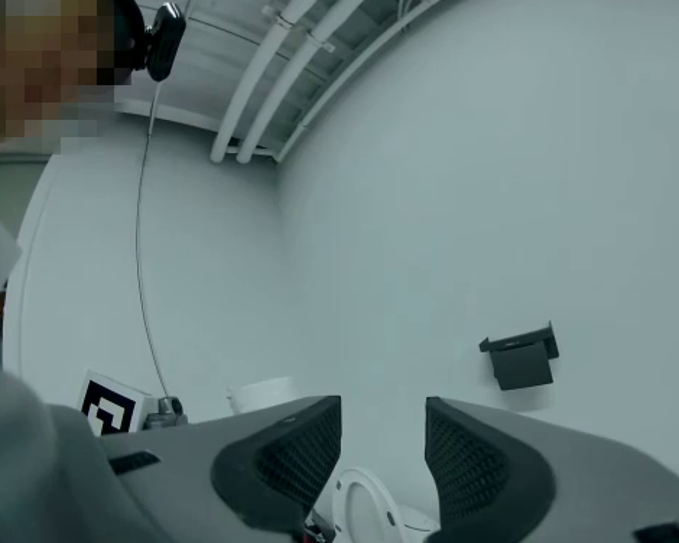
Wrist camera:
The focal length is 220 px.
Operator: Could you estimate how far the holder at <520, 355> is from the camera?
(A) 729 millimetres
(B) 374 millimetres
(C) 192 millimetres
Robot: (B)
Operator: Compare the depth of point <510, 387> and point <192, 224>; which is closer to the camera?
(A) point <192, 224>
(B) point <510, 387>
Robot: (B)
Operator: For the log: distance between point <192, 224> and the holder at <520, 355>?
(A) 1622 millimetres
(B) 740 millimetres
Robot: (A)
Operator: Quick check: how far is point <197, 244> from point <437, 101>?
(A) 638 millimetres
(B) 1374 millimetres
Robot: (B)
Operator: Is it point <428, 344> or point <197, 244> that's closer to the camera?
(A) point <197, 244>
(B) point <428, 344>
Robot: (B)
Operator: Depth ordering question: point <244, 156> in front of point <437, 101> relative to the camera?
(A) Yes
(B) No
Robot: (B)
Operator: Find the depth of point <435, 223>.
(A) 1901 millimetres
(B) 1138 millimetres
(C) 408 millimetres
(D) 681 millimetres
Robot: (D)
